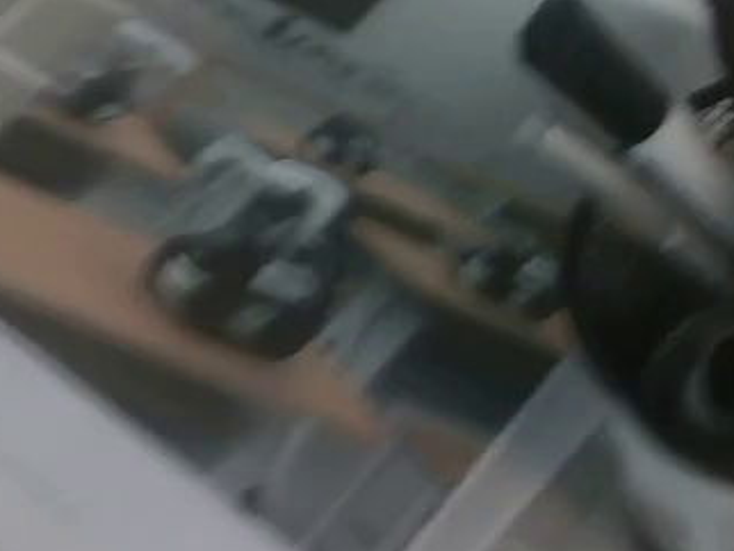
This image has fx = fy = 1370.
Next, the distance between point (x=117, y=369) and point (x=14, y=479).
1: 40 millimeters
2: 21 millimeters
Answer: 1
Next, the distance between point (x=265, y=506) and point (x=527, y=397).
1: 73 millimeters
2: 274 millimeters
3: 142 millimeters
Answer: 1
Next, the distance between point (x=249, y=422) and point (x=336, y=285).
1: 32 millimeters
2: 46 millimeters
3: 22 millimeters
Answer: 2
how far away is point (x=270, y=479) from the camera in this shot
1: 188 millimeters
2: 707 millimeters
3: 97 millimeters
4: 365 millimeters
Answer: 4
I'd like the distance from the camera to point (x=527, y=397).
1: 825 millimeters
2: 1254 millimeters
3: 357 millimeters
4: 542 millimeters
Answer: 3
